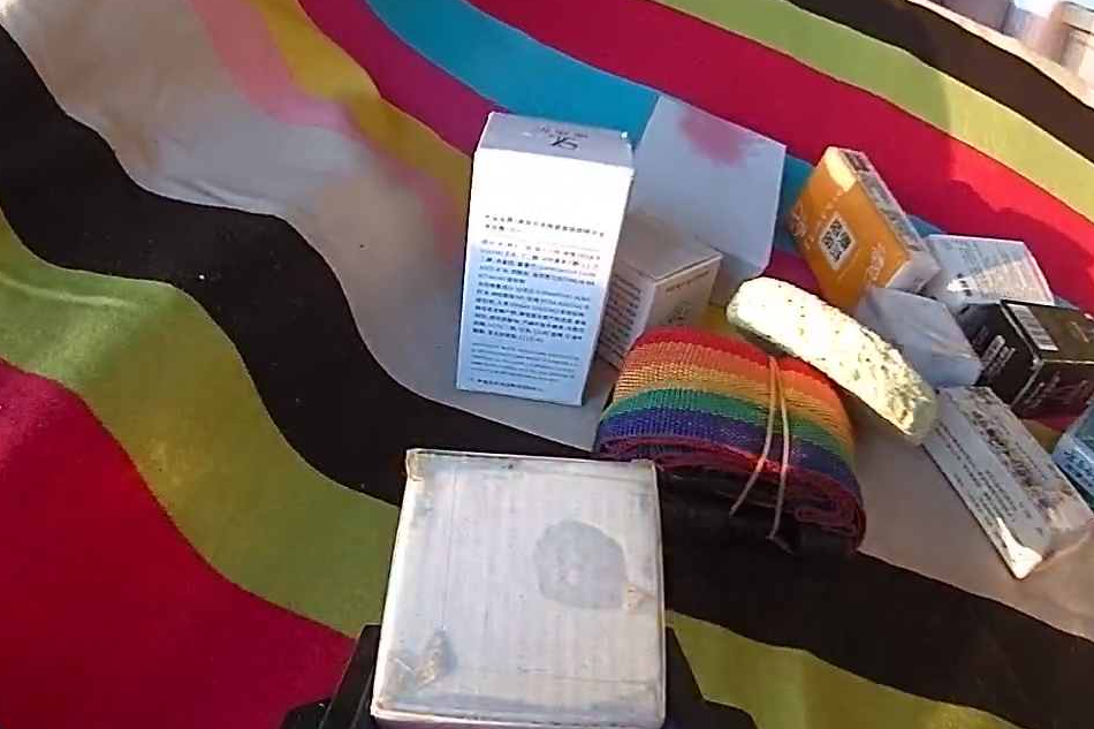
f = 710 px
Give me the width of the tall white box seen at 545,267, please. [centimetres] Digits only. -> 4.0
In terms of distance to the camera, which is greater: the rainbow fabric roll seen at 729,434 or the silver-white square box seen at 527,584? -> rainbow fabric roll
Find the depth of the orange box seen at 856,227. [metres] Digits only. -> 0.264
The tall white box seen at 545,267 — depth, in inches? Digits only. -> 7.5
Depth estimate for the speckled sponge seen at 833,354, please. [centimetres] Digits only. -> 18.1
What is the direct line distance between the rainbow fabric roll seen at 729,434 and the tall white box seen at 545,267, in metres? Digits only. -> 0.067
